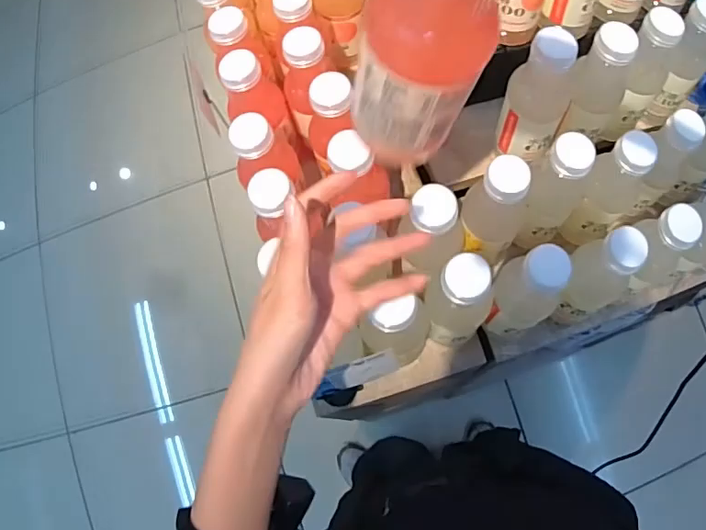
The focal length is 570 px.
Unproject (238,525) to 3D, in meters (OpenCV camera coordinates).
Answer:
(-0.074, 0.164, 0.325)

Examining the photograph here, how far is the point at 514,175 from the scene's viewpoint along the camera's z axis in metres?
0.466

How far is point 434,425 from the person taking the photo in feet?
4.486

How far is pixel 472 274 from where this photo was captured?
0.444 meters

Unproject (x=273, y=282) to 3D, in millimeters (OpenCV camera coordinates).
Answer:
(-44, 10, 310)

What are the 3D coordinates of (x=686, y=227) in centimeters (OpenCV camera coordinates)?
(29.7, -3.3, 44.1)

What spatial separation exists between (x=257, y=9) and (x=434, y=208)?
1.270 feet

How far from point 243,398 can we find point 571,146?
1.149 ft

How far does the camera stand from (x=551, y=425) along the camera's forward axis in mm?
1448

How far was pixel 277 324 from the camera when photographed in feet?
1.005

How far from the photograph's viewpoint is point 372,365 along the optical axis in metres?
0.484

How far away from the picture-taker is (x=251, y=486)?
32.4 cm

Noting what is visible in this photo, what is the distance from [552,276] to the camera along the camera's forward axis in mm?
446

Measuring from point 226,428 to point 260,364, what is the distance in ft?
0.147

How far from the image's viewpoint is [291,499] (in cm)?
37.7
